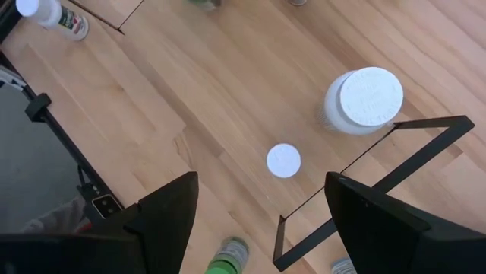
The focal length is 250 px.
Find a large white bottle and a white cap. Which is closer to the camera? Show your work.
Large white bottle: at (46, 12), depth: about 39.9 cm
White cap: at (284, 156), depth: about 27.8 cm
Compare the depths: 27.8 < 39.9
Closer to the camera: white cap
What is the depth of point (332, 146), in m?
0.342
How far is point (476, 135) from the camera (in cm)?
34.7
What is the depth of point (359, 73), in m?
0.211
